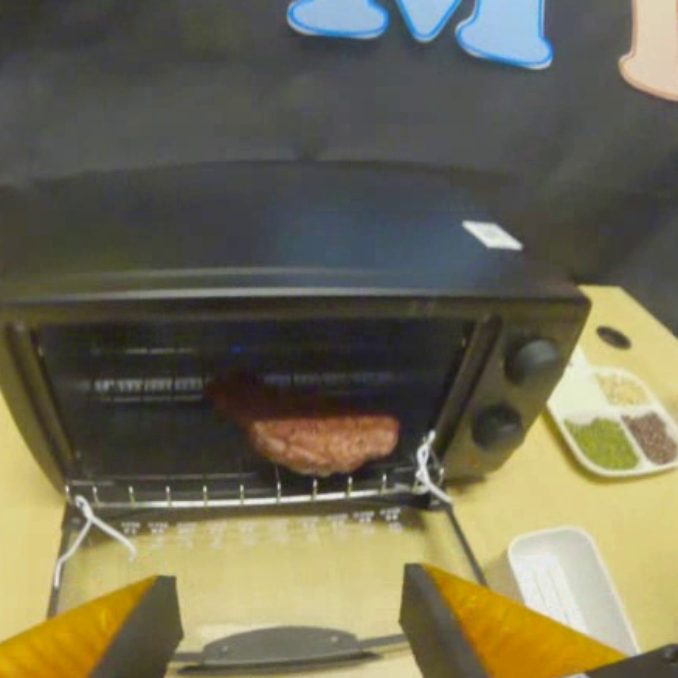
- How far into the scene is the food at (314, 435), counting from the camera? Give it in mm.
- 298 mm
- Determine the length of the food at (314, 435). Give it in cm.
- 11.2 cm
